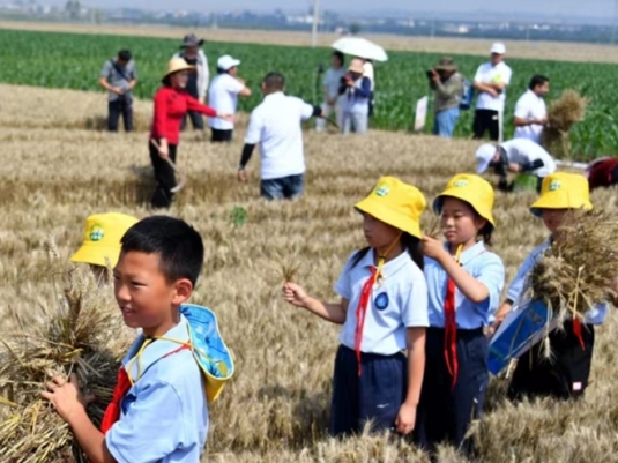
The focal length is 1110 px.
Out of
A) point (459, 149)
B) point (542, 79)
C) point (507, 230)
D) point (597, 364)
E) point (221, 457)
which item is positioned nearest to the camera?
point (221, 457)

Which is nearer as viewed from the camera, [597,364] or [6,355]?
[6,355]

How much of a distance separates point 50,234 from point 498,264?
2398mm

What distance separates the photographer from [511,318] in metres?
5.76

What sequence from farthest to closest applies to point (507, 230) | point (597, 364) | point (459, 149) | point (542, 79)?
point (459, 149) → point (542, 79) → point (507, 230) → point (597, 364)

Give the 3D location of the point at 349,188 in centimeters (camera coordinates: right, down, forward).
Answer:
(54, -57, 1481)

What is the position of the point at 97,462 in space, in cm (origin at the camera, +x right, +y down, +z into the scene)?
(-63, 69, 333)

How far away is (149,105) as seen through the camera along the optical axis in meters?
25.6

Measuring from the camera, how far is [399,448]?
5171 mm

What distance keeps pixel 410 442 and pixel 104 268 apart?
5.80 ft

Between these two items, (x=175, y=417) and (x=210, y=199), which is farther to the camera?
(x=210, y=199)

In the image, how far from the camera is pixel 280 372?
6749 mm

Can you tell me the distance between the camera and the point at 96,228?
4.81 metres

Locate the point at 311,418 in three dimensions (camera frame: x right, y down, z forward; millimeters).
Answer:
(13, 1038, 6161)

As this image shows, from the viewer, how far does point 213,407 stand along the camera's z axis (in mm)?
6035

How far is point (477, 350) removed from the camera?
5408 mm

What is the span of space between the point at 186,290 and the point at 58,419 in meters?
0.56

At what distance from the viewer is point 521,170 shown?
14029mm

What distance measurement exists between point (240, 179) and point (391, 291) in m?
7.71

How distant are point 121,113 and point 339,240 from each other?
11.9 metres

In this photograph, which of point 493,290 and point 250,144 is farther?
point 250,144

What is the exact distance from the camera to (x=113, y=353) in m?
3.64

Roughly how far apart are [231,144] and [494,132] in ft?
17.5
